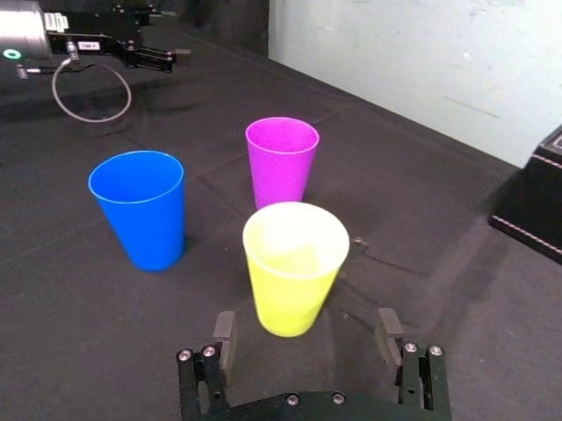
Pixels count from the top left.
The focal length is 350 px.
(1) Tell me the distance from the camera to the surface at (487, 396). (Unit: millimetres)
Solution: That's 226mm.
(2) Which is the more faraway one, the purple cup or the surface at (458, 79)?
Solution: I'd go with the surface at (458, 79).
